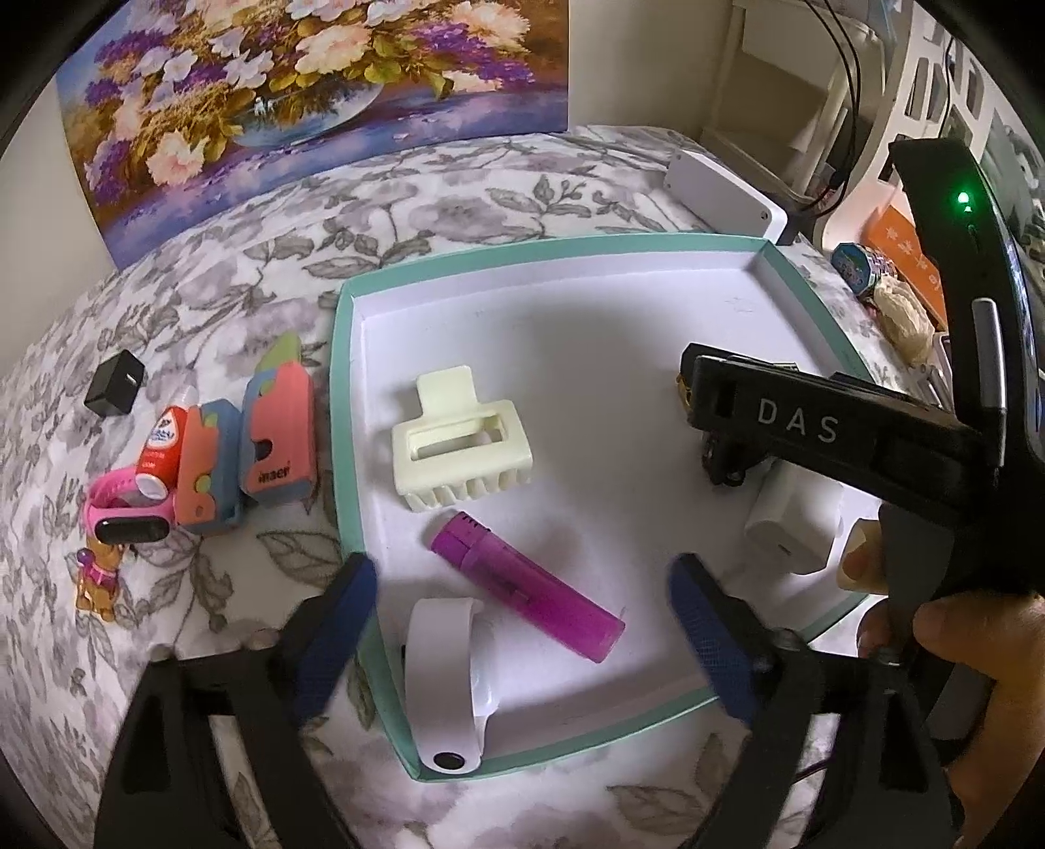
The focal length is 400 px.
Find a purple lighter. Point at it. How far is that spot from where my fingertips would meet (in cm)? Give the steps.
Where the fingertips would meet: pixel (520, 554), depth: about 13.1 cm
Purple lighter: pixel (473, 549), depth: about 15.1 cm
Forward = object depth - fingertip depth = 15.1 - 13.1 = 2.0 cm
Right of the fingertips: about -1.8 cm
Down from the fingertips: about 0.4 cm
Distance = sqrt(forward^2 + right^2 + down^2) = sqrt(2.0^2 + (-1.8)^2 + 0.4^2) = 2.7 cm
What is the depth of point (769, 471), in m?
0.171
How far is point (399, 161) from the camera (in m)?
0.315
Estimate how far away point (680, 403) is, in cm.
19.4
